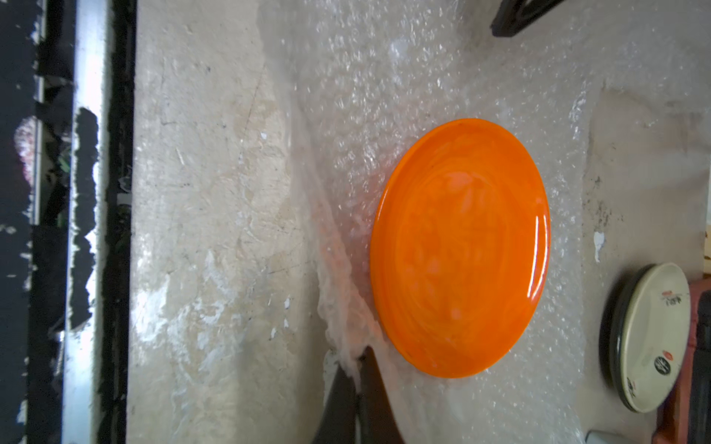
Of the spot at (191, 385) and the spot at (486, 284), the shallower in depth is the spot at (191, 385).
The vector from the spot at (206, 278) to the spot at (297, 154) has a length of 7.1 centimeters.
The spot at (260, 52) lies at a distance from the spot at (289, 386) of about 16.0 centimeters.
A straight line from the spot at (202, 407) to the spot at (191, 385) would be 1.2 centimeters long.
The range from the camera to the spot at (260, 52) is 12.2 centimeters.
